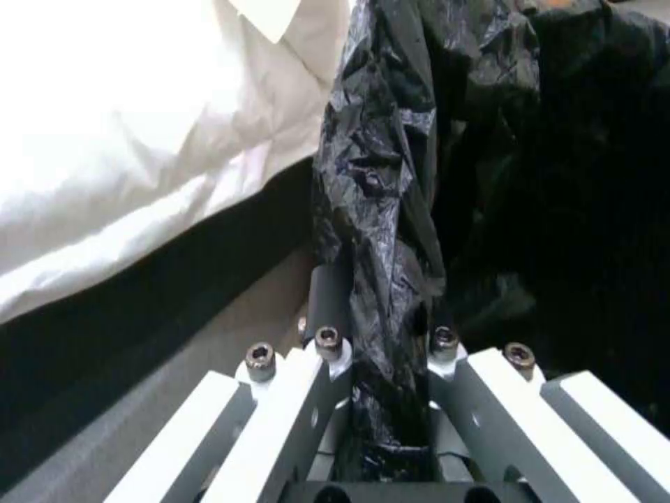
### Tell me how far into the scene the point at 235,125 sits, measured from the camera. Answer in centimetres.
Close to 37.0 cm.

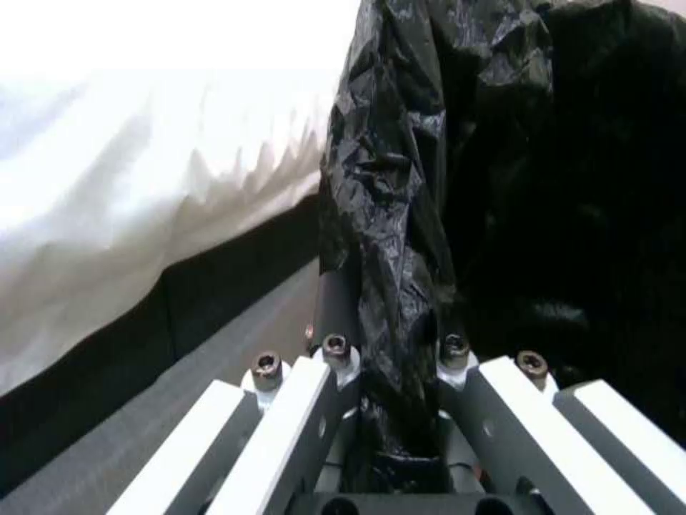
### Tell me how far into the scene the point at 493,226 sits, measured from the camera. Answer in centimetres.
Close to 18.3 cm.

